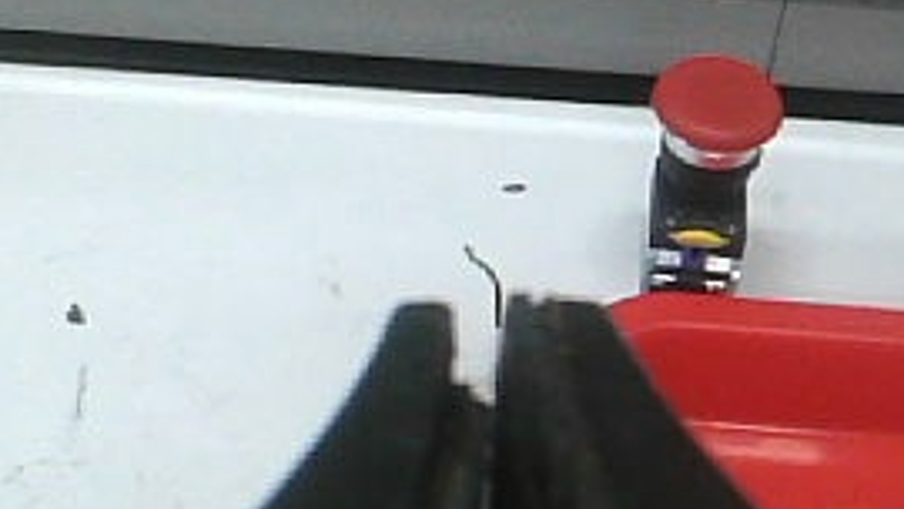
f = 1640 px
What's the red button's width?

37 mm

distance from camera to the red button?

478 mm

